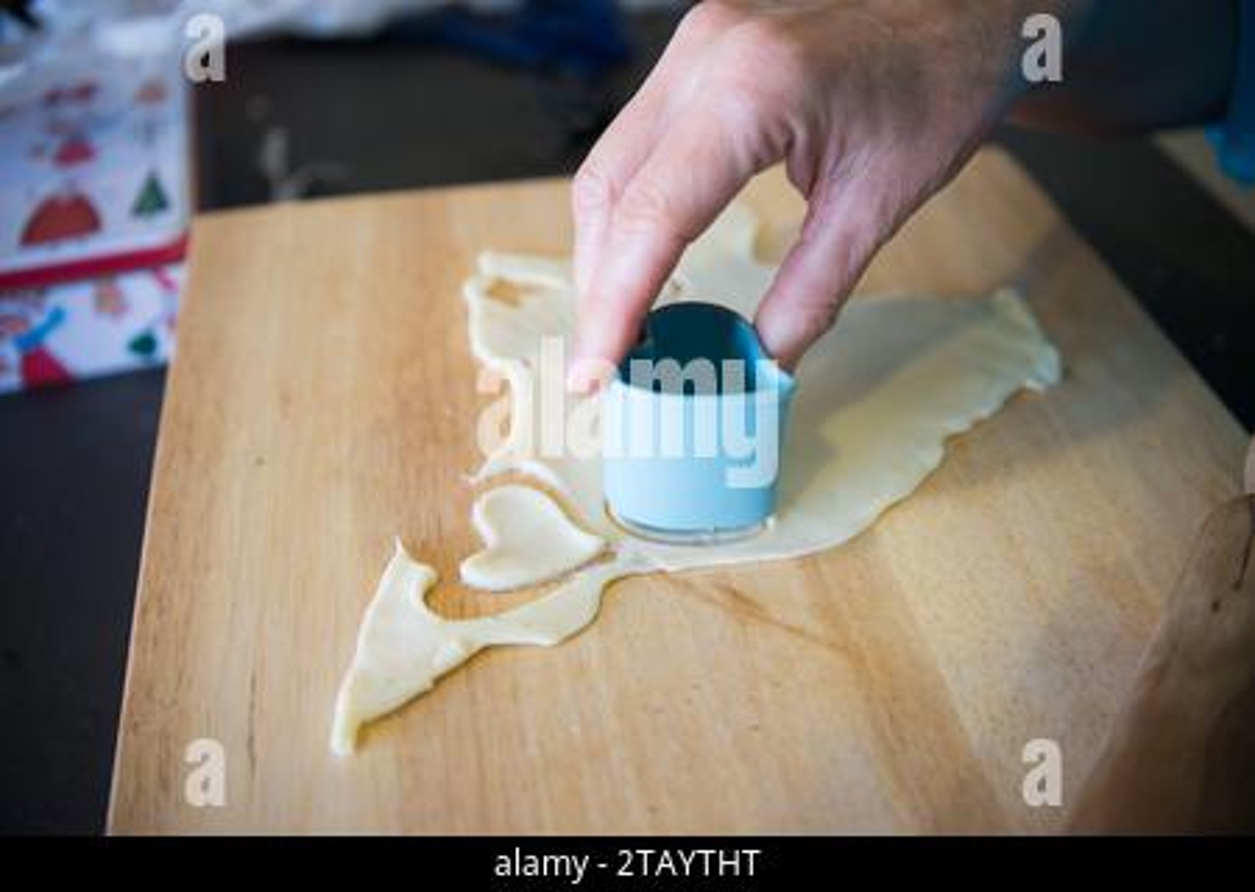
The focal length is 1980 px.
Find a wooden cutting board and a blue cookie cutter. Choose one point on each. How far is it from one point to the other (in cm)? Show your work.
Wooden cutting board: pixel (670, 653), depth ≈ 57.6 cm
Blue cookie cutter: pixel (695, 427), depth ≈ 57.9 cm
Difference in the image plane ≈ 6.6 cm
Depth difference = 57.9 - 57.6 = 0.3 cm
Distance = sqrt(difference in the image plane^2 + depth difference^2) = sqrt(6.6^2 + 0.3^2) = 6.6 cm
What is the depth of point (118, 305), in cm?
75.4
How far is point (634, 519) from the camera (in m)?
0.62
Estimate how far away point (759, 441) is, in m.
0.59
